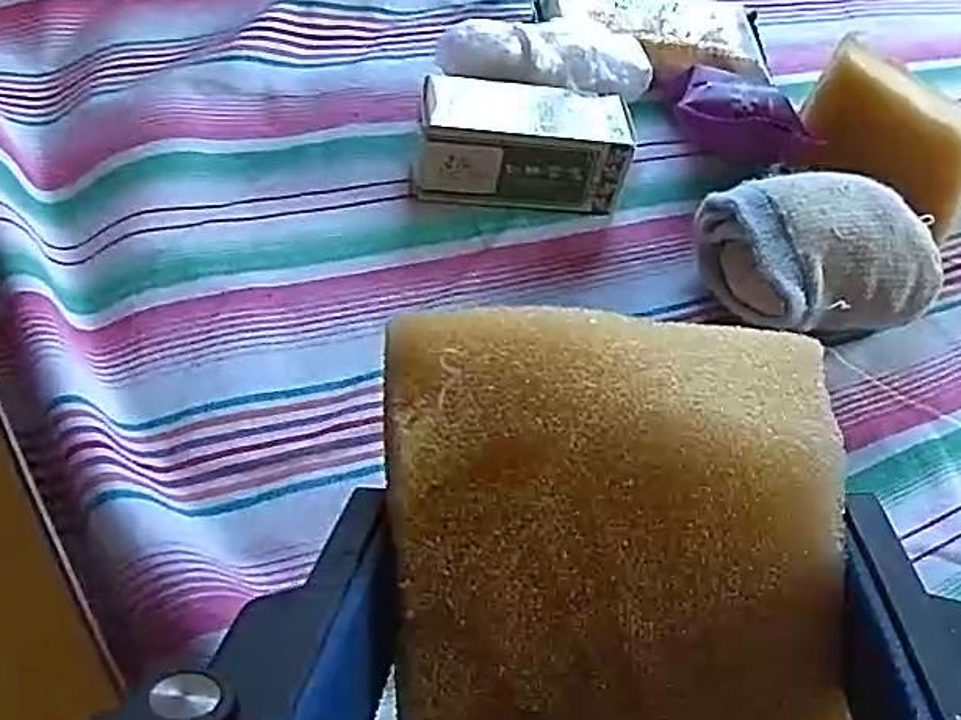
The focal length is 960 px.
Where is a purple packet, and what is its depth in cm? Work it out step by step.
Location: (734, 118)
Edges: (676, 103), (816, 139)
Span in pixels = √((816 − 676)² + (139 − 103)²) = 145 px
Physical span ≈ 5.5 cm
Depth = focal length × physical span ÷ span in pixels = 960 × 5.5 ÷ 145 = 36.4 cm
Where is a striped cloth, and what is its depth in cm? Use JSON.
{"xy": [151, 83], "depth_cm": 32.1}
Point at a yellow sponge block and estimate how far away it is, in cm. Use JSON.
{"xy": [612, 500], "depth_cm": 10.6}
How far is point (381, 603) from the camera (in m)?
0.10
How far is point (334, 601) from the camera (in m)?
0.09
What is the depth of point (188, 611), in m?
0.19
